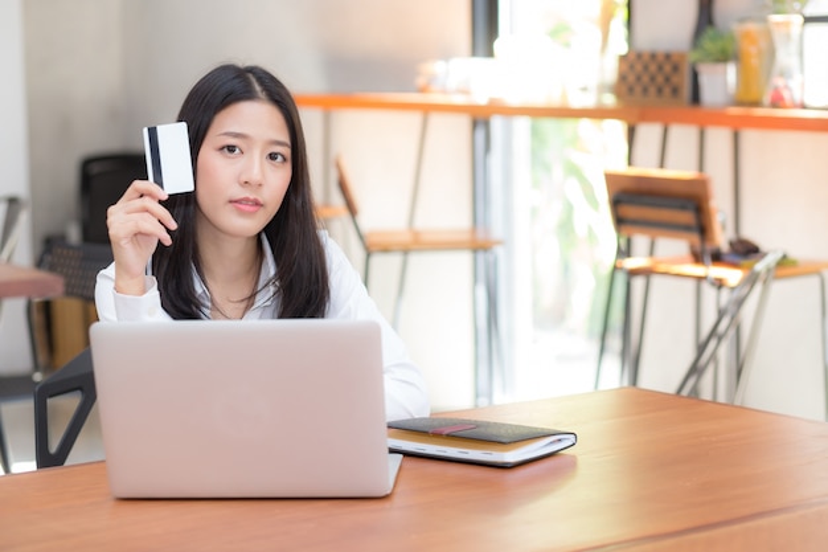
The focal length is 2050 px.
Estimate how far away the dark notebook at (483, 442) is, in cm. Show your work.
Edge pixels: (388, 423), (575, 444)
Physical span: about 24.4 cm
Span in pixels = sqrt((575 - 388)^2 + (444 - 423)^2) = 188 px
Depth = focal length * physical span / span in pixels = 2050 * 24.4 / 188 = 266.1 cm
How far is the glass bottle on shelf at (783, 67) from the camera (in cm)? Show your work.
Edge pixels: (786, 14), (785, 107)
Physical span: about 27.8 cm
Span in pixels = sqrt((786 - 785)^2 + (107 - 14)^2) = 93 px
Depth = focal length * physical span / span in pixels = 2050 * 27.8 / 93 = 612.8 cm
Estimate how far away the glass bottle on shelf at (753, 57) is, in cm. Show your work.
Edge pixels: (753, 20), (754, 104)
Physical span: about 25.5 cm
Span in pixels = sqrt((754 - 753)^2 + (104 - 20)^2) = 84 px
Depth = focal length * physical span / span in pixels = 2050 * 25.5 / 84 = 622.3 cm
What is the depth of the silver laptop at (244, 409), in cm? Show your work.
Edge pixels: (99, 413), (386, 413)
Physical span: about 32.6 cm
Span in pixels = 386 - 99 = 287 px
Depth = focal length * physical span / span in pixels = 2050 * 32.6 / 287 = 232.9 cm
